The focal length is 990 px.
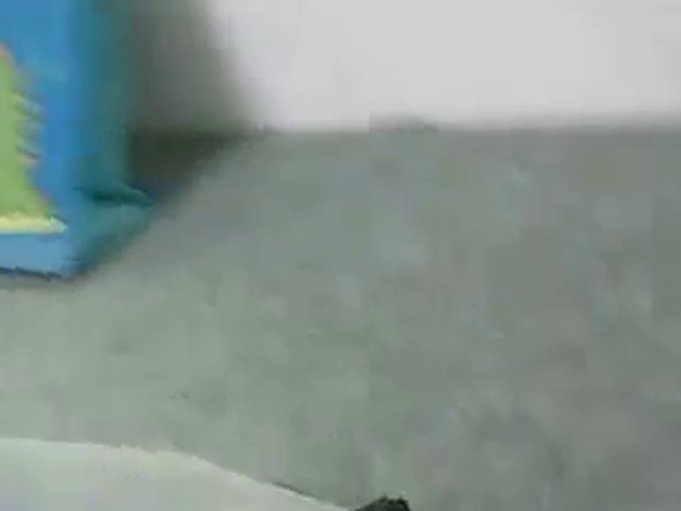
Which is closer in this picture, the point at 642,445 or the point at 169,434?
the point at 642,445

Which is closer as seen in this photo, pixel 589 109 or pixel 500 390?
pixel 500 390

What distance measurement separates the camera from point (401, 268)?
0.45 meters

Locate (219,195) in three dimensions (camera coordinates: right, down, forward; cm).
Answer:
(-6.3, -3.1, 55.3)

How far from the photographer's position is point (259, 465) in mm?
383

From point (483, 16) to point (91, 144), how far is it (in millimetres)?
220

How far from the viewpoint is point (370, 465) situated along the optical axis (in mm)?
363

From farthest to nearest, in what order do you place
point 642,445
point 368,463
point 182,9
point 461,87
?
point 182,9
point 461,87
point 368,463
point 642,445

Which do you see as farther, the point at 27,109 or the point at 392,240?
the point at 27,109

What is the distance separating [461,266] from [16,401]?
0.677 ft

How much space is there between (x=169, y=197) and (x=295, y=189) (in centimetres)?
7.7

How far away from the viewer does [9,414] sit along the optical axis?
1.518 feet

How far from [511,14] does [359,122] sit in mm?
131

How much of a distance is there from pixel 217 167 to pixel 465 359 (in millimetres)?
240

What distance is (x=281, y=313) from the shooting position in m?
0.45

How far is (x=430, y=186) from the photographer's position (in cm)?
49.4

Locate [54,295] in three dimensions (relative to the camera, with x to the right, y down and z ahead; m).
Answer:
(-0.141, 0.021, 0.529)

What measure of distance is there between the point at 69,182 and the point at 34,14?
8.9 centimetres

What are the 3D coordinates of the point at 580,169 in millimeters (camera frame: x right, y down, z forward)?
(112, -41, 461)

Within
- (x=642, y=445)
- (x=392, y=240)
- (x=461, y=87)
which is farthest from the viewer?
(x=461, y=87)

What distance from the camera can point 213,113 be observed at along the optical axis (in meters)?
0.65

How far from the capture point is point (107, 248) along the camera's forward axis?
1.801ft

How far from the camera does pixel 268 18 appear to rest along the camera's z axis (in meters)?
0.58
